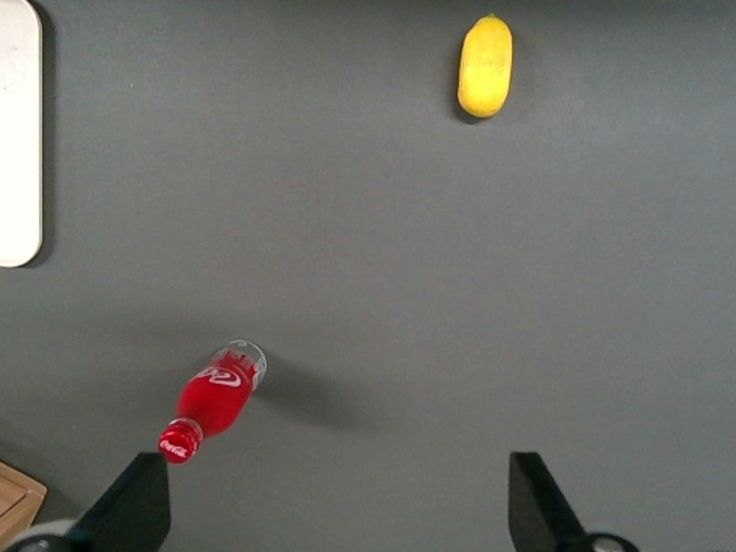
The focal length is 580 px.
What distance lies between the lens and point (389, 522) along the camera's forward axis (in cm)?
64.2

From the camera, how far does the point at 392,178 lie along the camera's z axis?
572 mm

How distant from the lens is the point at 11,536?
59.2 cm

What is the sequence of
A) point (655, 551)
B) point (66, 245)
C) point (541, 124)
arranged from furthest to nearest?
point (655, 551), point (66, 245), point (541, 124)

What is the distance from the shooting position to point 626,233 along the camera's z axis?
22.67 inches

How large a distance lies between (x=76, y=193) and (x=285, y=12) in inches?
10.89

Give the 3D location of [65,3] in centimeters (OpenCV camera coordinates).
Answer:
(-29.1, -26.3, 54.9)

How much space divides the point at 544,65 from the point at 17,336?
1.990 feet

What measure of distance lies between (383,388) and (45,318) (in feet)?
1.192

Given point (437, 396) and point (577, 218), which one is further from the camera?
point (437, 396)

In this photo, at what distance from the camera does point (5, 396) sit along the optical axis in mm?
628

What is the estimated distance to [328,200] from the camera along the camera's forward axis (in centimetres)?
57.8

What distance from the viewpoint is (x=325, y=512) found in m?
0.642

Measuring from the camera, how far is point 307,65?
0.554 m

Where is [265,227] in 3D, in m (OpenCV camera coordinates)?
(-0.103, -0.049, 0.585)

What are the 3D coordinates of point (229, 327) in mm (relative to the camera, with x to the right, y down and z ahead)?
(-144, 53, 605)

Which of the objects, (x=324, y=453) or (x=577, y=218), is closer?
(x=577, y=218)

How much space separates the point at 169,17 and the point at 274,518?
533 millimetres

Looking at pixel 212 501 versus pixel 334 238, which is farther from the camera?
pixel 212 501

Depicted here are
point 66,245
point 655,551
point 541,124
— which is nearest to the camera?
point 541,124

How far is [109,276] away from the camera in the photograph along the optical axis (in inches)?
23.58

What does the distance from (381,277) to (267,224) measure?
0.127m

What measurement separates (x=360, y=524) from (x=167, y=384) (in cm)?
26.0
